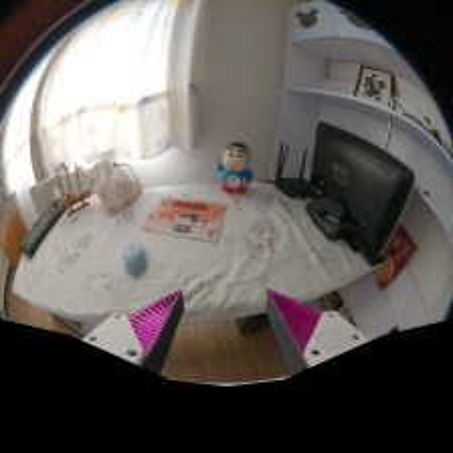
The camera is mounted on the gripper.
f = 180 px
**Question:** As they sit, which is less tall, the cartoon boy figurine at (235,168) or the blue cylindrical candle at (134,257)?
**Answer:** the blue cylindrical candle

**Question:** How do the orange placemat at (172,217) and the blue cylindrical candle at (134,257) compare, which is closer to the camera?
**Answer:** the blue cylindrical candle

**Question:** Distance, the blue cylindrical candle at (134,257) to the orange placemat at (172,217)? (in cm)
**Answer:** 22.8 cm

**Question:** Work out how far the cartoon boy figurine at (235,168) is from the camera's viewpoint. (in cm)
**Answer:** 64.9 cm

